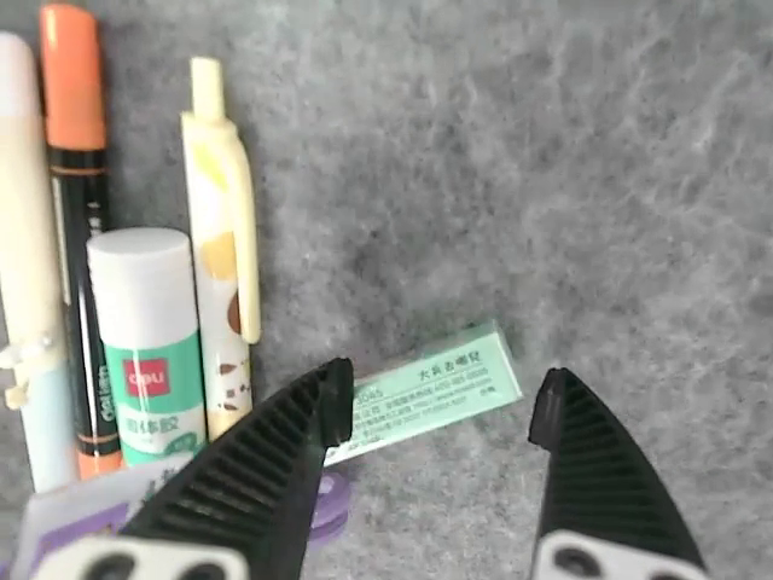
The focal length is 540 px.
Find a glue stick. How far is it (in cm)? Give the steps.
Location: (145, 352)
Endpoints: (135, 228), (170, 453)
Span in pixels = √((170 - 135)² + (453 - 228)²) = 228 px
True span ≈ 5.1 cm
Depth = focal length · true span / span in pixels = 540 · 5.1 / 228 = 12.1 cm
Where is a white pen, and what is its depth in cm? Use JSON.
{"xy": [25, 242], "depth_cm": 11.8}
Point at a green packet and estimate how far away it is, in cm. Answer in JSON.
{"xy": [447, 373], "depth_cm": 12.9}
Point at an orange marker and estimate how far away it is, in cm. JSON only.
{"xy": [74, 120], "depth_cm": 10.8}
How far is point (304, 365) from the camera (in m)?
0.136
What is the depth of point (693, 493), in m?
0.146
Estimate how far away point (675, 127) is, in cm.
11.3
